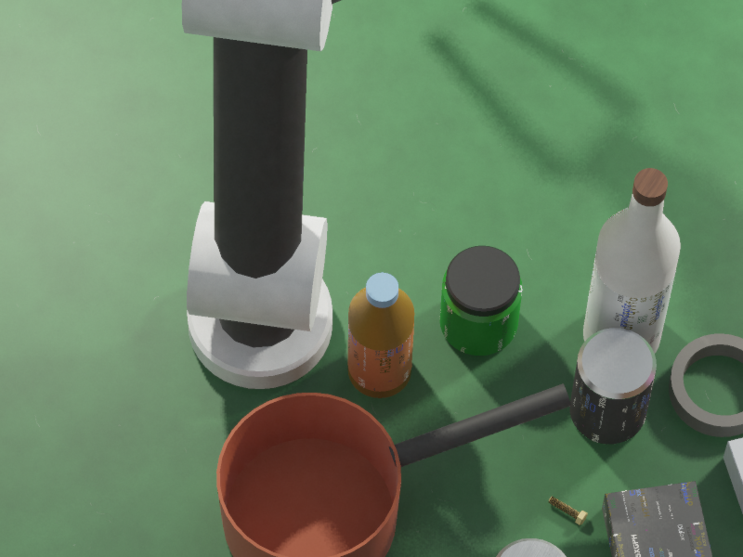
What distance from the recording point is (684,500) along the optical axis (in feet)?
9.246

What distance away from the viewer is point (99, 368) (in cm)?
291.5

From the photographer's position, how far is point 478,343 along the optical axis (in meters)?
2.895

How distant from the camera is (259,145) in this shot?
2625mm

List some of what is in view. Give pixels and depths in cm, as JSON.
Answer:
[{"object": "can", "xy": [612, 385], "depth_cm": 279.1}, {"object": "bolt", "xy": [568, 510], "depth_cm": 284.2}]

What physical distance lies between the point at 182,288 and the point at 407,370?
24.5 centimetres

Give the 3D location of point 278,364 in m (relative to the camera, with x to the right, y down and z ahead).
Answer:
(-0.089, 0.082, 2.881)

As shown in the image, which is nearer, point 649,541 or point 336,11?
point 649,541

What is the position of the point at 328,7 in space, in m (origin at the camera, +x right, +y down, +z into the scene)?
(-0.036, -0.228, 2.526)

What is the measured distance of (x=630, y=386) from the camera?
9.157 ft

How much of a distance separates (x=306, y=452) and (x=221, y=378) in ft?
0.373

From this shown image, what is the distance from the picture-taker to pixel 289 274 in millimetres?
2774

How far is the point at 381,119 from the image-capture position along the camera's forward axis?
10.003ft

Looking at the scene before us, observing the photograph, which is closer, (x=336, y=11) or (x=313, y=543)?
(x=313, y=543)

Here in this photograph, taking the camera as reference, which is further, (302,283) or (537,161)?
(537,161)

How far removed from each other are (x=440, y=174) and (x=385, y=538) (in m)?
0.423

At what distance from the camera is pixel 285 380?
9.501 ft

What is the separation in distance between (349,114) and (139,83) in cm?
21.7
